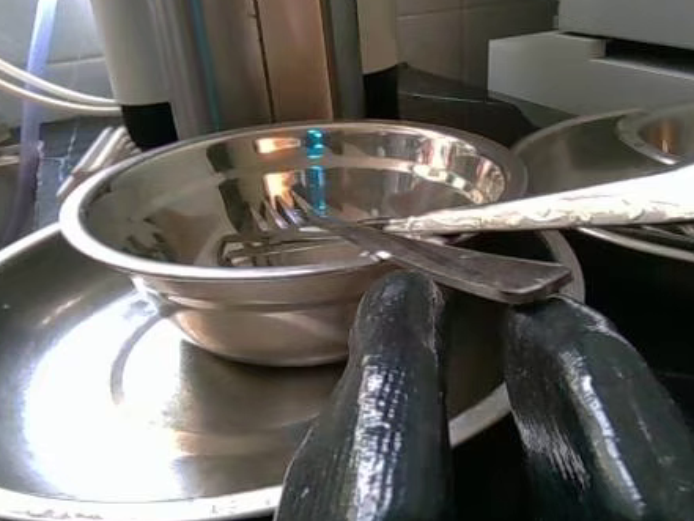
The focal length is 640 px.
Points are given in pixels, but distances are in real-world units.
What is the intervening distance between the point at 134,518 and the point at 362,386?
0.218 feet

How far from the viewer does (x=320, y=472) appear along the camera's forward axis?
60 mm

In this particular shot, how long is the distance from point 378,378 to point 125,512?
0.069 m

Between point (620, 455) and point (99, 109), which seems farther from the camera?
point (99, 109)

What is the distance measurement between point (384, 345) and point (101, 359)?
15.9 centimetres

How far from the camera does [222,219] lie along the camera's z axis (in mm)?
239

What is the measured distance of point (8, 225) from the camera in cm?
48.0

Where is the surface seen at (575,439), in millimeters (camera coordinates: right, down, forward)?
(24, 19, 64)

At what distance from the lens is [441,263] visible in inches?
4.61

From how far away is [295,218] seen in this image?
9.58 inches

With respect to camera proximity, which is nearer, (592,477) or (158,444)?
(592,477)

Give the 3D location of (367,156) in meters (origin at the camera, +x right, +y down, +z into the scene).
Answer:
(0.008, -0.040, 0.244)

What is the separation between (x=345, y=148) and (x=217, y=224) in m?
0.057

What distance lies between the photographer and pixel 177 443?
6.89 inches

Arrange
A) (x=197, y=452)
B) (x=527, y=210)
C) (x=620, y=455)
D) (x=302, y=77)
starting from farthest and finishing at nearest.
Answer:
(x=302, y=77)
(x=197, y=452)
(x=527, y=210)
(x=620, y=455)

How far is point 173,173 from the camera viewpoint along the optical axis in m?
0.234

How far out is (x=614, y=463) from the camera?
5.9 cm

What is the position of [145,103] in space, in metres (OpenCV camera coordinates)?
(-0.134, -0.105, 0.434)

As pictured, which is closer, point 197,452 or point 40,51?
point 197,452

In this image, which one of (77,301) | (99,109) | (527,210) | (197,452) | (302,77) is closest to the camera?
(527,210)

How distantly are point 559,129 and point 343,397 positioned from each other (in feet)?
0.836

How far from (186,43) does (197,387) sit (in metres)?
0.208

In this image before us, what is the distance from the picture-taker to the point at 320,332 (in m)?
0.182
